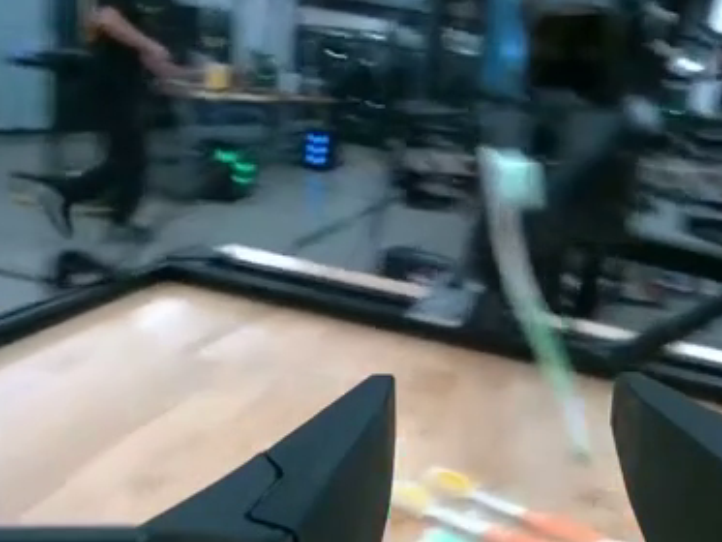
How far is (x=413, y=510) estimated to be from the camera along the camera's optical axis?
37.1 cm

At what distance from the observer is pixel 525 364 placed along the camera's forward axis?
2.000ft

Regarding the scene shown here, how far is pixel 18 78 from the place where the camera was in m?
5.460

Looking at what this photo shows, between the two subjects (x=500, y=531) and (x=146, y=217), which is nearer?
(x=500, y=531)

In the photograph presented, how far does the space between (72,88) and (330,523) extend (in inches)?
210.47

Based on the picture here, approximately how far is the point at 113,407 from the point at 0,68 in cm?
585.6

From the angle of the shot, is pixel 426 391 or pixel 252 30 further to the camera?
pixel 252 30

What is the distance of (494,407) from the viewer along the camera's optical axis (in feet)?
1.692

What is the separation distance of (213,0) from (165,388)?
553.8 cm

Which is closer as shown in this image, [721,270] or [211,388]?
[211,388]

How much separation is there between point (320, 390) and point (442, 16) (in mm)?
1021

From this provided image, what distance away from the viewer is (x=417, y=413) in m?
0.494

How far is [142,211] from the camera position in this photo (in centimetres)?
458.1

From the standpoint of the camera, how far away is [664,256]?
108.5cm

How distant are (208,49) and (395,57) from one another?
1.582 meters

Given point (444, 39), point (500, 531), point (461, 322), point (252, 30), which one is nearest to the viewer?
point (500, 531)

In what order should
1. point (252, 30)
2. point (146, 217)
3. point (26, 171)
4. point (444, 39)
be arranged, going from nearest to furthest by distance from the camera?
point (444, 39) < point (146, 217) < point (26, 171) < point (252, 30)

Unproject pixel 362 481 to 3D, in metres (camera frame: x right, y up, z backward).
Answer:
(0.000, -0.027, -0.081)

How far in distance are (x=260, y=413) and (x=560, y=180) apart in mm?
291

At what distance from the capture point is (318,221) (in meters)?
4.821

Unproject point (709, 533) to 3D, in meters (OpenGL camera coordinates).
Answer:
(0.042, -0.031, -0.069)

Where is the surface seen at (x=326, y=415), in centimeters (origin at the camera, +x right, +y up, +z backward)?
(-0.5, -2.0, -8.9)

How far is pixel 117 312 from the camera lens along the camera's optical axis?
620mm
